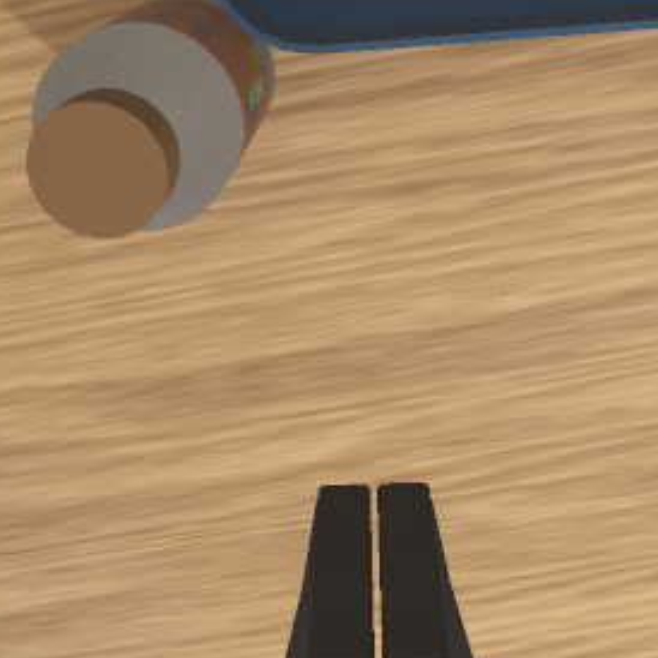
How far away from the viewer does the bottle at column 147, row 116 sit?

8.5 inches

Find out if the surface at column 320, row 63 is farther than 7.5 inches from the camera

yes

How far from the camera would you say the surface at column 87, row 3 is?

11.9 inches

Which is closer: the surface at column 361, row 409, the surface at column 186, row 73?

the surface at column 186, row 73

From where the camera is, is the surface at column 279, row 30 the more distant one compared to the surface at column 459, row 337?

no

